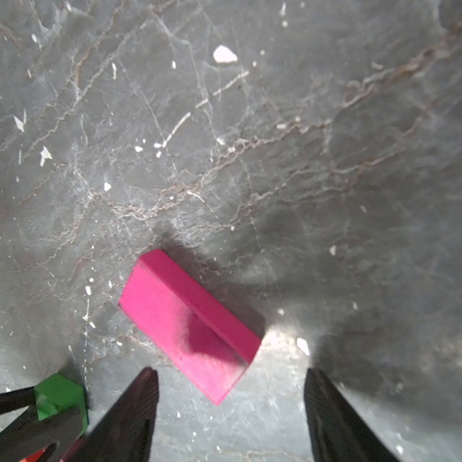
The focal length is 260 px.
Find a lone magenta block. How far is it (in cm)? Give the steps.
Pixel: (190, 324)
Edges: (130, 275), (242, 375)
Span in pixels = sqrt((242 - 130)^2 + (375 - 275)^2) = 150 px
Actual span: about 5.8 cm
Distance from the camera = focal length * actual span / span in pixels = 260 * 5.8 / 150 = 10.1 cm
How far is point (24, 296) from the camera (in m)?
0.174
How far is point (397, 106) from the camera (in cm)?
7.5
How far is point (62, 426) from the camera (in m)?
0.150
